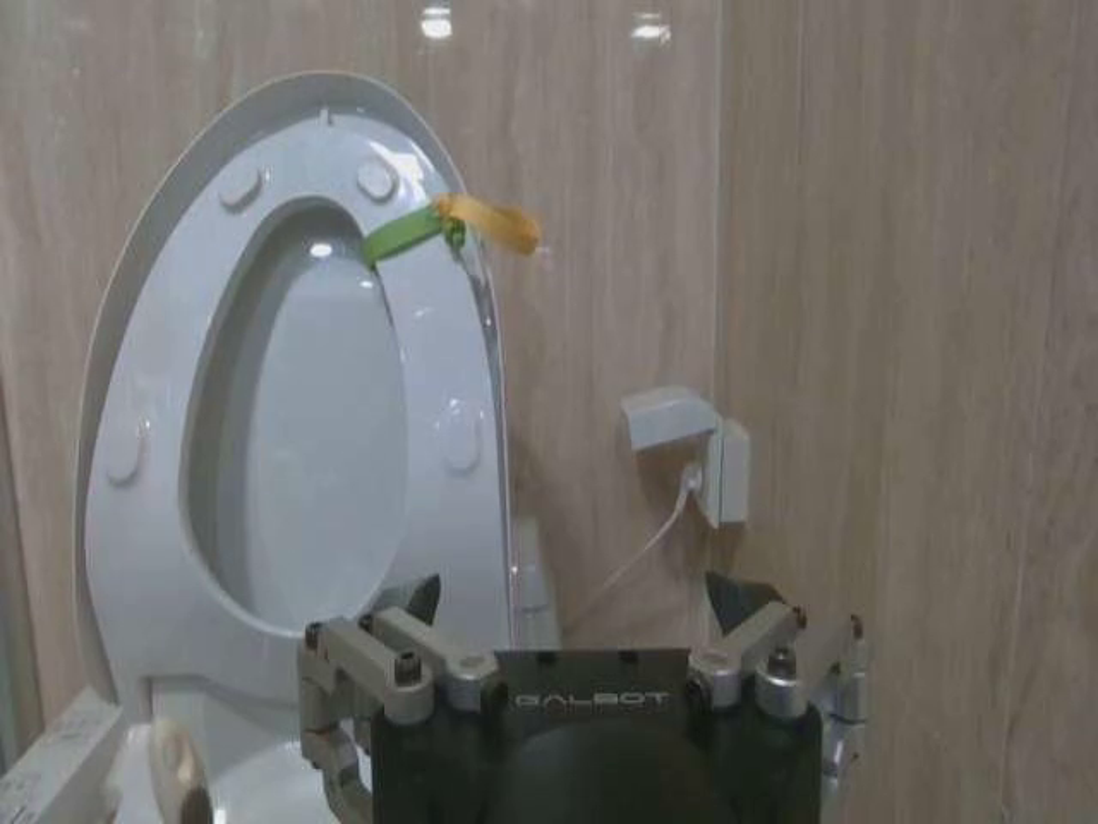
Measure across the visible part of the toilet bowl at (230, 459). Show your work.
Actual size ≈ 38.6 cm
Endpoints: (78, 481), (503, 420)
Size in pixels = √((503 - 78)² + (481 - 420)²) = 429 px
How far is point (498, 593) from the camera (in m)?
0.483
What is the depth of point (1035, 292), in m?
0.306
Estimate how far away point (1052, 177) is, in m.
0.298
